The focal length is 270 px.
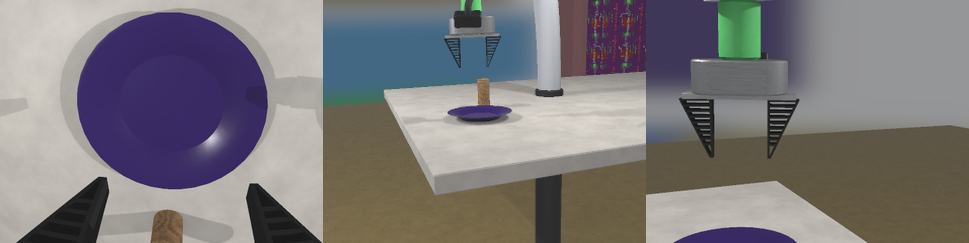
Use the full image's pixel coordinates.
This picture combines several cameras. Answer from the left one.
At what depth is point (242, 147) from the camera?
0.218 metres

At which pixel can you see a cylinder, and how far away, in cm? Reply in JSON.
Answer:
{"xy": [167, 236], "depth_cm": 24.3}

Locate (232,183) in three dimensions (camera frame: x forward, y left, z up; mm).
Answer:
(254, -68, -61)

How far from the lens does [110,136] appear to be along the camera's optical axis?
0.749ft

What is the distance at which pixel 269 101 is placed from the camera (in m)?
0.212

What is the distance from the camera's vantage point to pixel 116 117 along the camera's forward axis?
8.87 inches

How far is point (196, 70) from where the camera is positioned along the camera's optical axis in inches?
8.01

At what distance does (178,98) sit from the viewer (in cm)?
21.5

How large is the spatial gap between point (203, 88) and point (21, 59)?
0.162 meters

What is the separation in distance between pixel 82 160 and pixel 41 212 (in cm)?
11.2

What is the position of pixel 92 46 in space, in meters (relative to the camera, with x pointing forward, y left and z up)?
(0.207, 0.055, 0.059)

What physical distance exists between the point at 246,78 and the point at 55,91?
16.1 cm

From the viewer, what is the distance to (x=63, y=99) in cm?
23.0

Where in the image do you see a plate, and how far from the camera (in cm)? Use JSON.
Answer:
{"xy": [172, 101], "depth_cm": 21.7}

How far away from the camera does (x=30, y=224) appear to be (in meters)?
0.317
